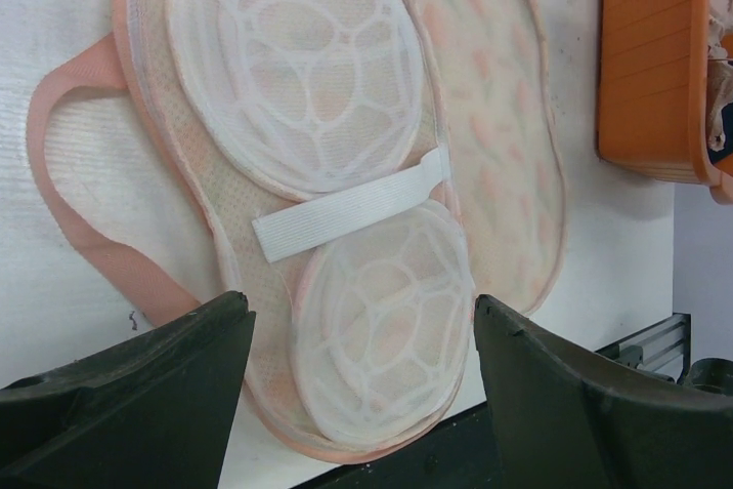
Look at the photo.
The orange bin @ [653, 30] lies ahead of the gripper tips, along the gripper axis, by 35.3 centimeters.
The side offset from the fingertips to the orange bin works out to 26.9 centimeters right.
